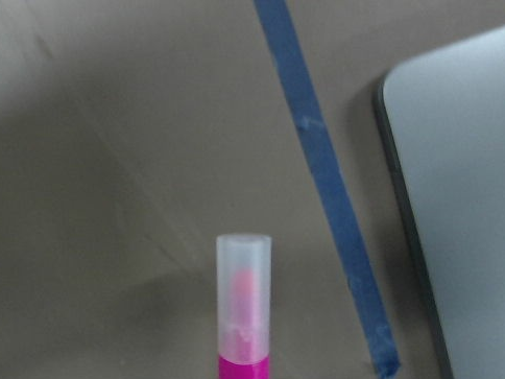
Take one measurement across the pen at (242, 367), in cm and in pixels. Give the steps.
Physical size ≈ 1.5 cm
Endpoints: (219, 367), (268, 367)
Size in pixels = 268 - 219 = 49 px
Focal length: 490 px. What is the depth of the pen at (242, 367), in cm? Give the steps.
Distance = focal length * physical size / size in pixels = 490 * 1.5 / 49 = 15.0 cm
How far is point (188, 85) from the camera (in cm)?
15.5
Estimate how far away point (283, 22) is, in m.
0.15
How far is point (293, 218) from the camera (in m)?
0.17
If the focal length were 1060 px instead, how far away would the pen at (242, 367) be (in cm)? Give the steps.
Distance = focal length * physical size / size in pixels = 1060 * 1.5 / 49 = 32.4 cm
